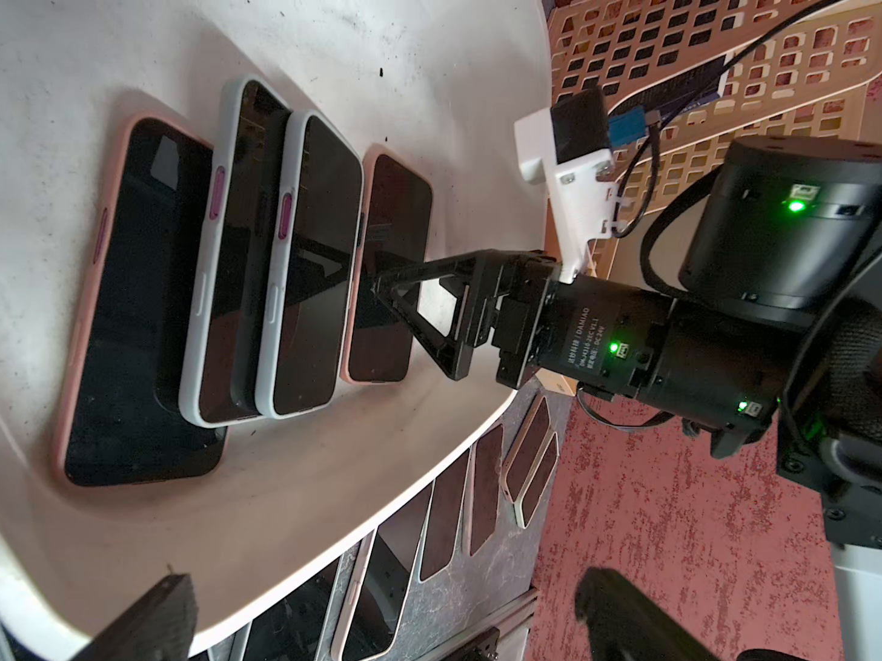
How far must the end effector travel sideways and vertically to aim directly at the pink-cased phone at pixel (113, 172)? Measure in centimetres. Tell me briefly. Jog 11.2 centimetres left and 7.7 centimetres up.
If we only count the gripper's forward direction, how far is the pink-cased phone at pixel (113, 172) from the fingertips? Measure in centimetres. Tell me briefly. The pink-cased phone at pixel (113, 172) is 11.7 centimetres ahead.
